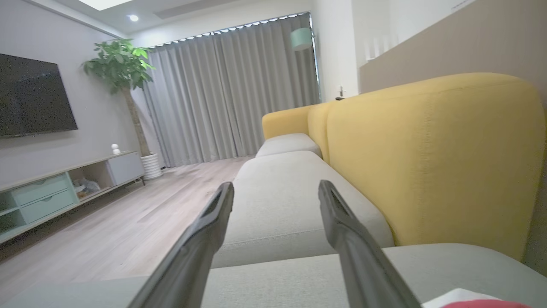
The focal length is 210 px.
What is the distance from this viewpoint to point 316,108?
6.717ft

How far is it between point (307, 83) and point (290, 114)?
101.7 centimetres

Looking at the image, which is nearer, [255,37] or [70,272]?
[70,272]

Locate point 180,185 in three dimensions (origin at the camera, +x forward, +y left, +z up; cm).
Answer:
(255.2, 112.7, -16.5)

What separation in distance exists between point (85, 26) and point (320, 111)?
10.513 ft

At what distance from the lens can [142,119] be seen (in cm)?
340.9

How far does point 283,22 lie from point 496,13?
3.369 meters

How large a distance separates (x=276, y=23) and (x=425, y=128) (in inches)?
141.02

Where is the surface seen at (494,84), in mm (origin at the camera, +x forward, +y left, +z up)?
(424, -470, 185)

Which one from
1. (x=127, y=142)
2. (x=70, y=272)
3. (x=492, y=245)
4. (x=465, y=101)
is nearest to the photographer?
(x=465, y=101)

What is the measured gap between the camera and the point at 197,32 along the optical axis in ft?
10.735

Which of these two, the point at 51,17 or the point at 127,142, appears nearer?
the point at 51,17

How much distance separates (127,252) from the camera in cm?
126.2

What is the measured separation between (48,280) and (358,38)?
8.198ft

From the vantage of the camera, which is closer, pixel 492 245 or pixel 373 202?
pixel 492 245

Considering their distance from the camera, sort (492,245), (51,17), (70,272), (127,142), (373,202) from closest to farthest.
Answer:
(492,245), (373,202), (70,272), (51,17), (127,142)

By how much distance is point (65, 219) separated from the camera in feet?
6.643

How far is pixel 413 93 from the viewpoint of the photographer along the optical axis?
51.7cm

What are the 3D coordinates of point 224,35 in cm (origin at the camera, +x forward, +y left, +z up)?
(332.4, 78.7, 216.6)

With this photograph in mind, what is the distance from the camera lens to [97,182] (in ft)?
7.715

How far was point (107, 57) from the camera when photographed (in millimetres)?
2563

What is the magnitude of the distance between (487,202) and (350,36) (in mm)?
1622

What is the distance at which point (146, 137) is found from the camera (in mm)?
3422
